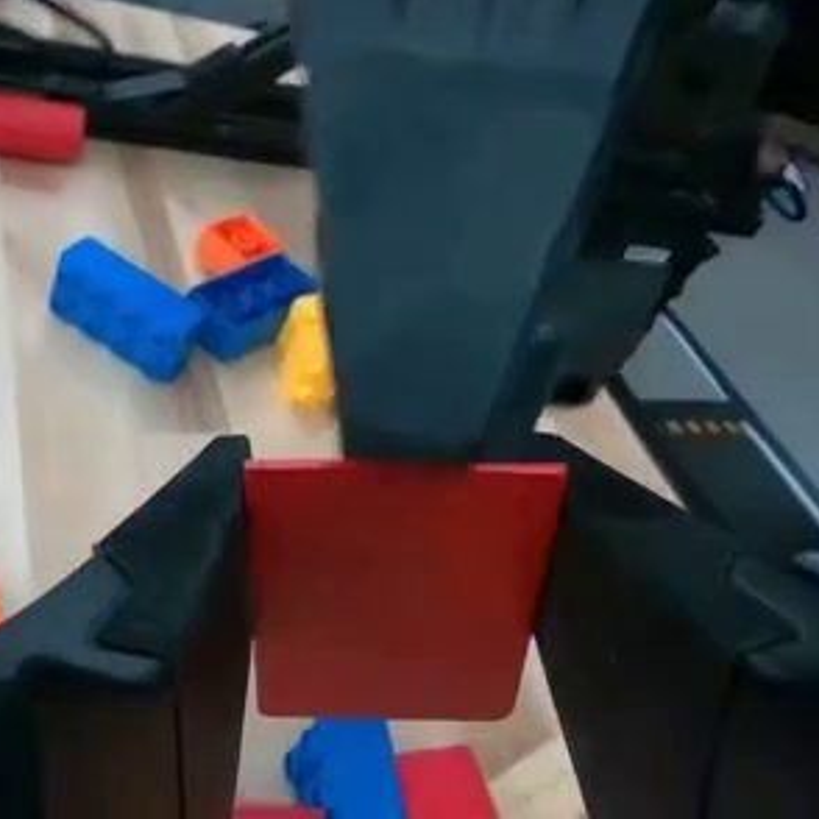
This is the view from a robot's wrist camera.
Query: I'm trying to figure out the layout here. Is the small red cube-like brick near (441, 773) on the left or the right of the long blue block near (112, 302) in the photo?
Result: right
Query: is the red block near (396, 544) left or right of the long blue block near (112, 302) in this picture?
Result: right
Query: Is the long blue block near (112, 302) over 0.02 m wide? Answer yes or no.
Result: Yes
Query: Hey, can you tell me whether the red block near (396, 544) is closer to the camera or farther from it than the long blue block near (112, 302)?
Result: closer
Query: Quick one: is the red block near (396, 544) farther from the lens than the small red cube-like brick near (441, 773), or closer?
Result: closer
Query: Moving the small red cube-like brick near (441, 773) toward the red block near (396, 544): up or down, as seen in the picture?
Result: up
